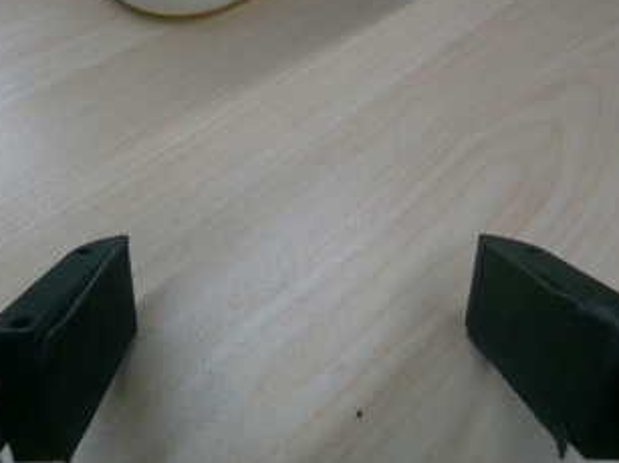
**What depth does the camera see the surface at (109, 85) at? Use a full sentence.**
The camera is separated from the surface at (109, 85) by 147 millimeters.

**How far into the scene is the surface at (434, 258), counting from the camera? Use a full sentence.**
The surface at (434, 258) is at a depth of 120 millimeters.

**Give an estimate of the distance between the surface at (107, 441) and the surface at (527, 371). Use a full sentence.**
The actual distance between the surface at (107, 441) and the surface at (527, 371) is close to 82 millimeters.

**Would the surface at (253, 47) be more than 400 millimeters from the camera in this shot? Write 1 for yes and 0 for no.**
0

**How far into the scene is the surface at (527, 371), counting from the camera? Use a full sentence.**
The distance from the camera to the surface at (527, 371) comes out to 79 millimeters.

